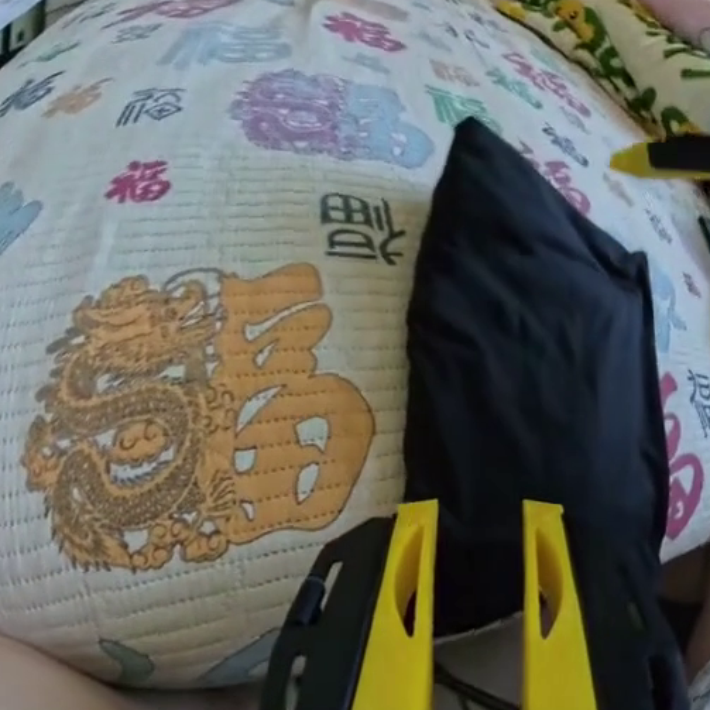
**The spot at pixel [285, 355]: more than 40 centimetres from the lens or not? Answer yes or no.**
No

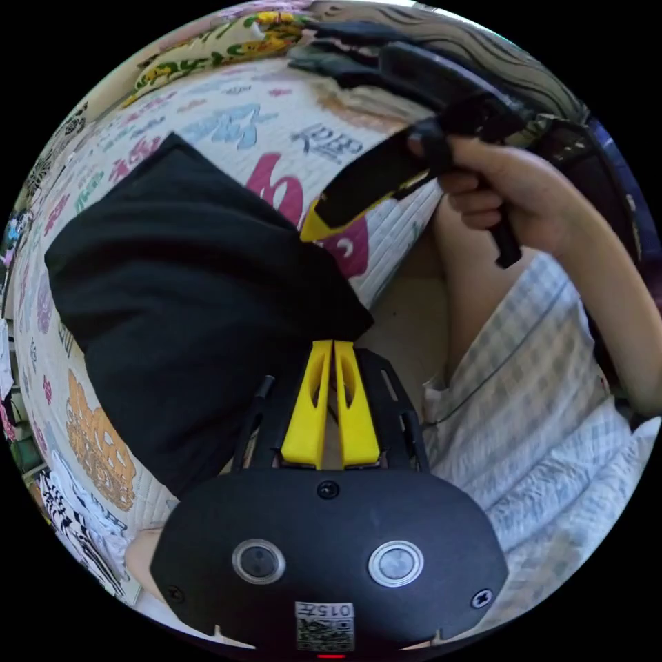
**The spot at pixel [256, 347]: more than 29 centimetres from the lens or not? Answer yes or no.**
No

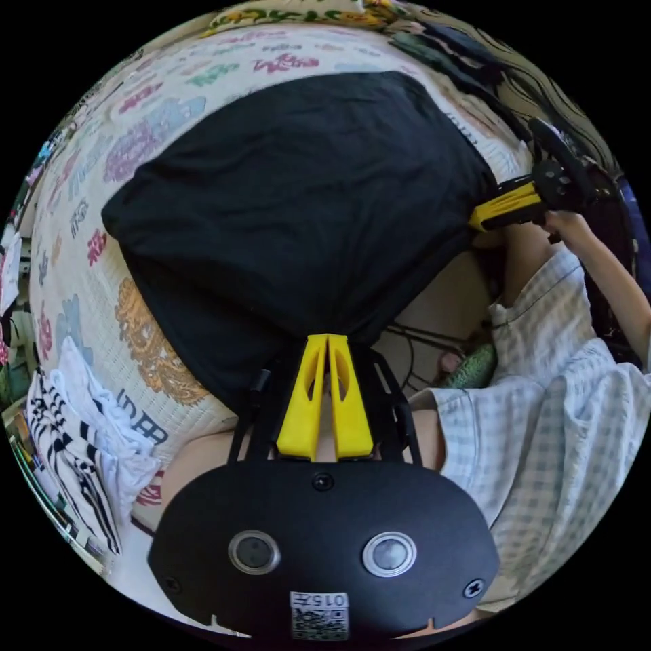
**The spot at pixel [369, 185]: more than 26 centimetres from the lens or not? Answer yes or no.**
No

